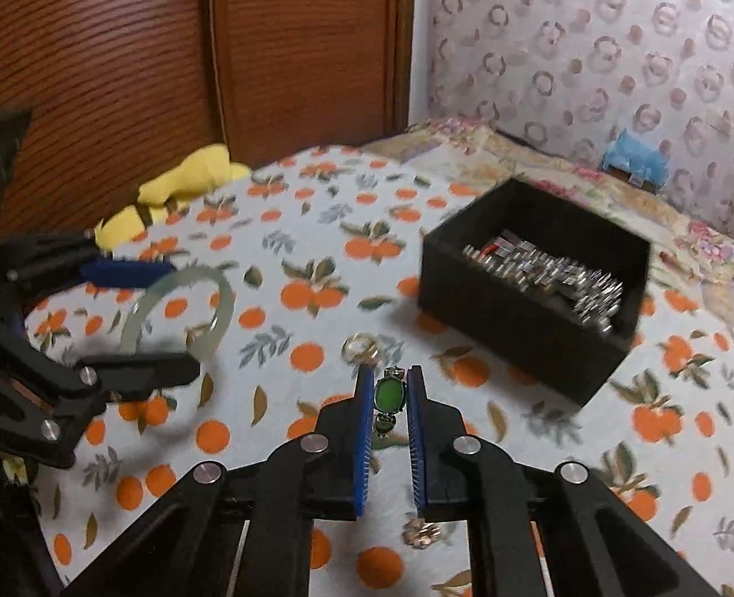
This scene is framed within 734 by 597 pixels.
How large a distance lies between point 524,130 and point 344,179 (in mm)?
1910

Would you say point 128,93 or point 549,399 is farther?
point 128,93

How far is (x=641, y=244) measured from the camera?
0.196 meters

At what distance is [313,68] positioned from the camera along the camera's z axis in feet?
2.900

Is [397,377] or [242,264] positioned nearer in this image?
[397,377]

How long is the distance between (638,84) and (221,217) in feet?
6.731

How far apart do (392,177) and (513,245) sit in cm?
16.9

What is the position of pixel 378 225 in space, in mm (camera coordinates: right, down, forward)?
(10, -64, 303)

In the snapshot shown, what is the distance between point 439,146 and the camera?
3.719ft

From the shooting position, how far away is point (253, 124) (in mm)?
838

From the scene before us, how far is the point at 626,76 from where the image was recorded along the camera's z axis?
3.798 ft

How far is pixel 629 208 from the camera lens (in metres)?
0.924

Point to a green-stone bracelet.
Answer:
(389, 397)

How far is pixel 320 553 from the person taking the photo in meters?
0.126

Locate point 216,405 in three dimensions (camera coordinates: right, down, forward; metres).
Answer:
(-0.088, 0.062, 0.182)

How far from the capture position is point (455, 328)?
21.5 cm

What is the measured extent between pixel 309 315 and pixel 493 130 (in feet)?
4.536

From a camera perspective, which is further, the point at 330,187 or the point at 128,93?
the point at 128,93
